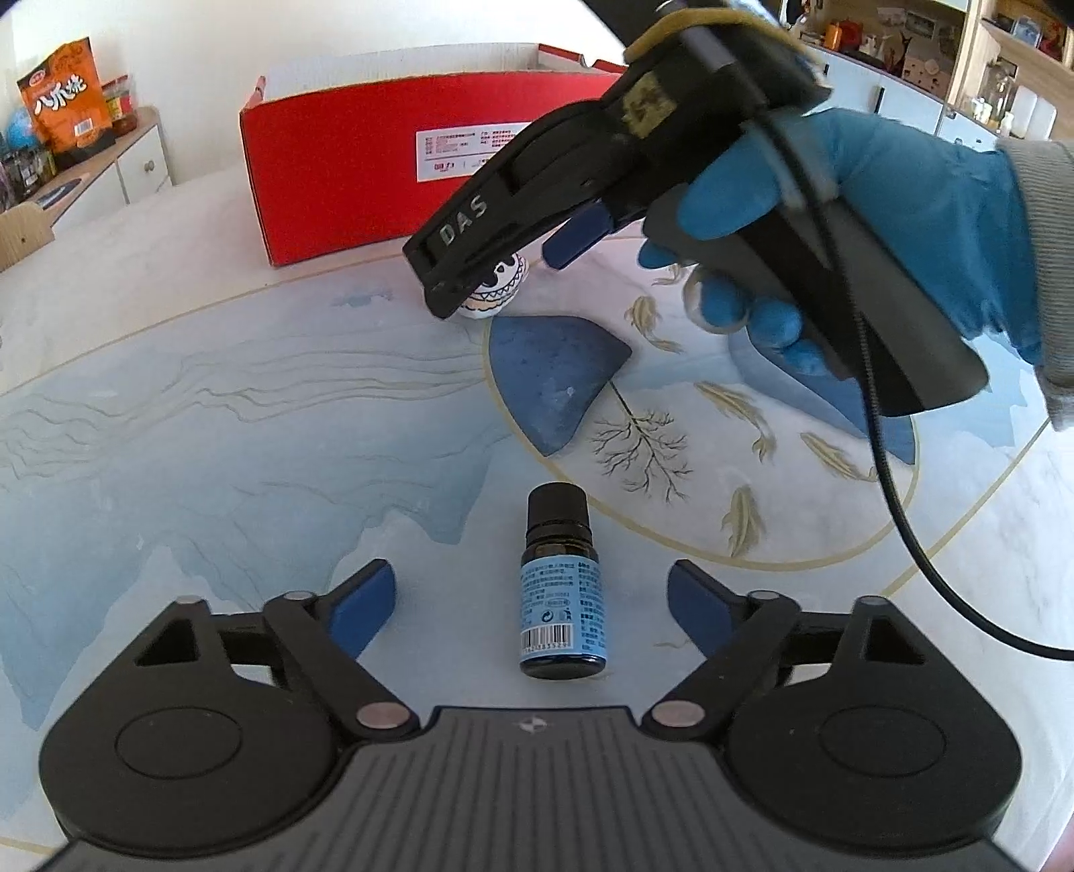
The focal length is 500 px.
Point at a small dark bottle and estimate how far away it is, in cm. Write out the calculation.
Pixel: (561, 564)
Edge pixels: (521, 581), (600, 581)
Size in the image = 600 − 521 = 79 px
Actual size ≈ 2.3 cm
Depth = focal length × actual size / size in the image = 500 × 2.3 / 79 = 14.6 cm
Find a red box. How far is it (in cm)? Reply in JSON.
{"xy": [337, 158], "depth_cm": 23.8}
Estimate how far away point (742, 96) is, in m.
0.095
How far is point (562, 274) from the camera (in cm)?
28.1
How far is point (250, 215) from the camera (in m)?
0.333
